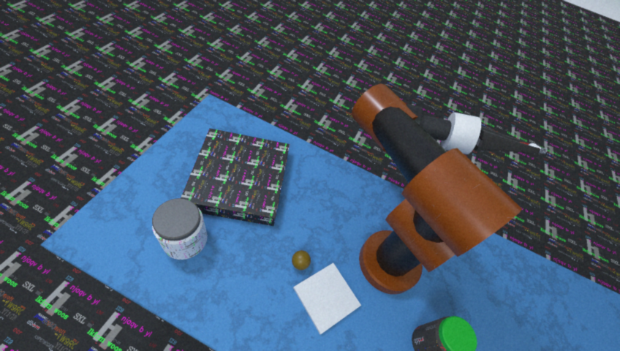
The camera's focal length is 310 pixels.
- Looking from the camera, how much further away is the surface at (249, 89) than the surface at (443, 313)?
- 47.5 inches
- Which is nearest the camera out of the box located at (237, 177) and the jar located at (180, 228)?
- the jar
- What's the camera depth reading for the ball located at (301, 259)?
- 24.3 inches
